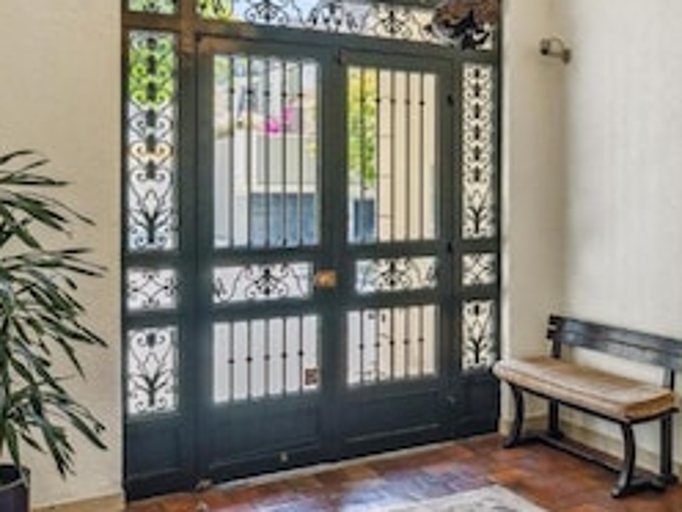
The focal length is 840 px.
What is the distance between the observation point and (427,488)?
433cm

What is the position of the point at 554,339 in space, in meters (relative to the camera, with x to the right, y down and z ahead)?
(1.32, 0.52, 5.04)

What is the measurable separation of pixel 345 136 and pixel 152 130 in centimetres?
99

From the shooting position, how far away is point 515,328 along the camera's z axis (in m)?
5.04

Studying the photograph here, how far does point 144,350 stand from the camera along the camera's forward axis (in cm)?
444

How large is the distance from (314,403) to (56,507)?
1.29 m

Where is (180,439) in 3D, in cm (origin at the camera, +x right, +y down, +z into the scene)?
(-76, 90, 451)

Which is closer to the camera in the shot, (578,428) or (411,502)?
(411,502)

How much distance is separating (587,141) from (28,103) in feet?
9.62

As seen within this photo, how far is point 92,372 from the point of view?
14.0 ft

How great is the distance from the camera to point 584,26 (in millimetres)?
4759

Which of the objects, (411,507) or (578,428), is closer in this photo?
(411,507)

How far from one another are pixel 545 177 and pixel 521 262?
0.56 metres

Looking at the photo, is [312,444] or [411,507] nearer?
[411,507]

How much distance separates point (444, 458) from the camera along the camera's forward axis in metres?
4.78

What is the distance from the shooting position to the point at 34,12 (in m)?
4.09

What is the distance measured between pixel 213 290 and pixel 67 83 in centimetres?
120

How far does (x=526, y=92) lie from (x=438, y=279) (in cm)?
127

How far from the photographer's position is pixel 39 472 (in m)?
4.24

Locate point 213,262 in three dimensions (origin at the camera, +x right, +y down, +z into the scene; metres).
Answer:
(-0.61, 0.03, 4.50)

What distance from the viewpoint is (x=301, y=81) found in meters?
4.60
